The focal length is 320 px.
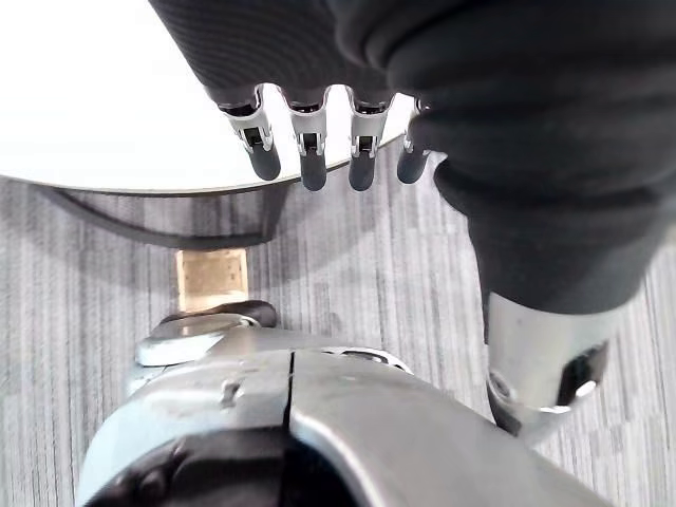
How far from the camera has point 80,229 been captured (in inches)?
21.06

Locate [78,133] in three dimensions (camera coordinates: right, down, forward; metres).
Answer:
(-0.185, -0.089, 0.220)

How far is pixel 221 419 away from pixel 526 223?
14.2cm

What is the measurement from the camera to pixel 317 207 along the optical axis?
0.61m

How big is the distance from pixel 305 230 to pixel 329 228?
4.5 cm

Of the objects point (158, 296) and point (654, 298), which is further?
point (654, 298)

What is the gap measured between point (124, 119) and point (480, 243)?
0.26 meters

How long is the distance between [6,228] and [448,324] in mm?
798

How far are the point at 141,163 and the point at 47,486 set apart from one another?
61.1cm

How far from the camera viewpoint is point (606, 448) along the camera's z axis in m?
0.74

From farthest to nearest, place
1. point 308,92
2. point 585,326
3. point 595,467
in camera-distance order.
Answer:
point 595,467, point 308,92, point 585,326

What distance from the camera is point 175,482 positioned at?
0.13 m

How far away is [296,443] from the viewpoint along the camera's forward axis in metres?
0.13

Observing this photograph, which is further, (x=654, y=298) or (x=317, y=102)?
(x=654, y=298)

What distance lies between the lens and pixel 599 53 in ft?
0.14

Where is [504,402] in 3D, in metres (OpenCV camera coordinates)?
(0.048, 0.043, 0.098)

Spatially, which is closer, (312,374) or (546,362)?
(546,362)

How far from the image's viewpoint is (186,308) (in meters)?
0.53

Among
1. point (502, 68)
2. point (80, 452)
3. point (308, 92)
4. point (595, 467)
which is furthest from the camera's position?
point (595, 467)

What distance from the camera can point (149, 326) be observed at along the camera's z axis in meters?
0.55

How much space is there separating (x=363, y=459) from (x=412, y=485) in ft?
0.06

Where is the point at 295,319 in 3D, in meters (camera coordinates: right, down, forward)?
(-0.095, 0.103, 0.587)

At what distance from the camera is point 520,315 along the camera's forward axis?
0.255 feet
